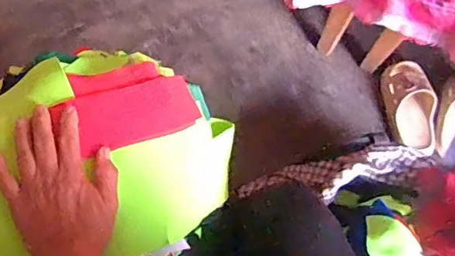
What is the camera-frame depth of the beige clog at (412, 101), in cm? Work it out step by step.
Opposite edges: (400, 61), (429, 155)
Real size across the view ~ 20.5 cm
Size in pixels = sqrt((429 - 400)**2 + (155 - 61)**2) = 98 px
Focal length ~ 510 px
Depth = focal length * real size / size in pixels = 510 * 20.5 / 98 = 106.7 cm
